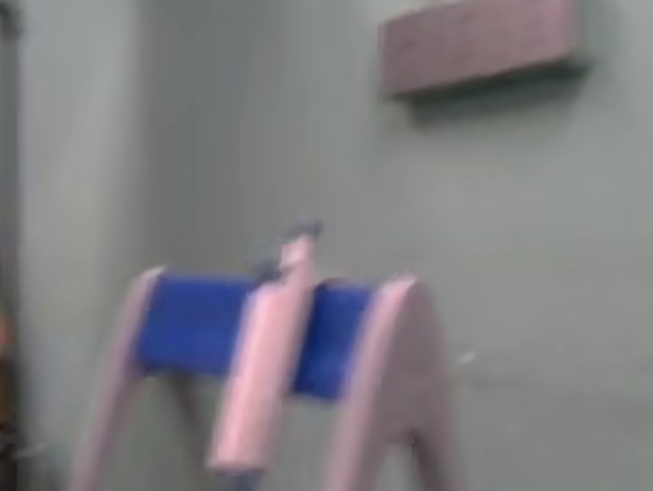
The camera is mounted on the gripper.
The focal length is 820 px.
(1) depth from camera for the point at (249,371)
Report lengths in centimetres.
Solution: Approximately 46.0 cm.
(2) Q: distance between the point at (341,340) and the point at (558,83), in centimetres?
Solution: The distance is about 46.6 cm.
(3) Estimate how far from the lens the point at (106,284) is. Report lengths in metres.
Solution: Depth: 1.607 m.
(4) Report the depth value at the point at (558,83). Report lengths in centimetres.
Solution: I'd estimate 81.0 cm.
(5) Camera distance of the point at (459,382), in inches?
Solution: Roughly 34.9 in from the viewpoint.
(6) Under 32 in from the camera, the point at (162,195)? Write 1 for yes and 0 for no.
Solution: 0
